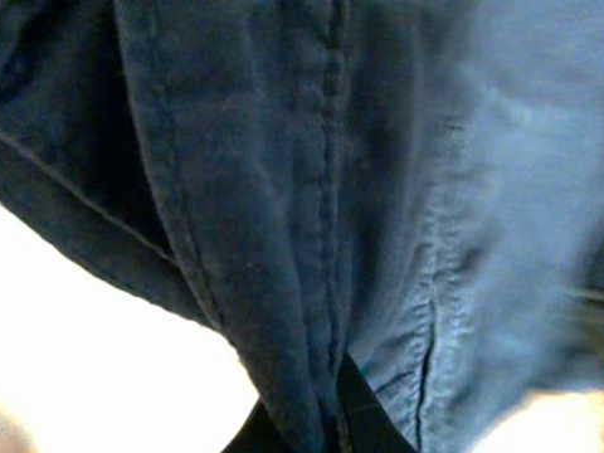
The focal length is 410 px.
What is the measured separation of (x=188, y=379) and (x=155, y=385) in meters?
0.015

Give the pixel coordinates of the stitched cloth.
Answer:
[326,189]

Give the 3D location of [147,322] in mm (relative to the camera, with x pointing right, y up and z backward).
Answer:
(-69, -43, -185)

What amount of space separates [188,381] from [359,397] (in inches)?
6.13

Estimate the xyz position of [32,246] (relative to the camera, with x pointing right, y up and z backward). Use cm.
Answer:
(-10.2, -0.7, -15.6)

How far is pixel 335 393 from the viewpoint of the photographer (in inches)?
2.84

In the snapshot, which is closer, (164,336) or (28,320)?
(28,320)

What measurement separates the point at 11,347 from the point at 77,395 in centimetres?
3.6

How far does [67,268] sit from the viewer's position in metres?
0.164

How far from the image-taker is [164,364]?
7.68 inches

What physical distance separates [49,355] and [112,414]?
0.043 m

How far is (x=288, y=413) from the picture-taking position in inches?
2.65

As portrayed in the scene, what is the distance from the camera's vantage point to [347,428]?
0.061 metres

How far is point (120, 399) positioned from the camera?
0.192 metres

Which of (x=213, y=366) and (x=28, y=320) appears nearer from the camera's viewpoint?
(x=28, y=320)

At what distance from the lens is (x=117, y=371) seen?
188mm

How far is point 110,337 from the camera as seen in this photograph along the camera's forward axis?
18.1 cm
